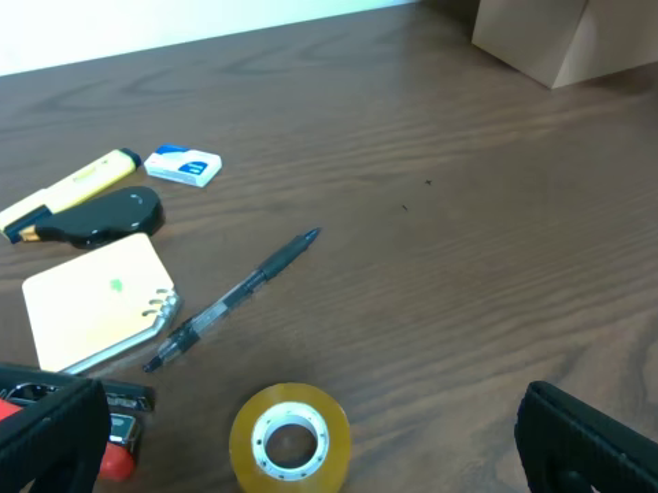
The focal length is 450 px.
Can you measure the point at (99, 117) to the point at (285, 392)? Give it in cm. Round it. Number only.
36
Does the camera see the point at (285, 392) at a greater distance than the point at (213, 245)?
no
Is the point at (104, 473) further back in the scene than the point at (66, 77)?
no
Estimate the camera's range to the point at (387, 396). Give it in cm. Round it. Number only.
24
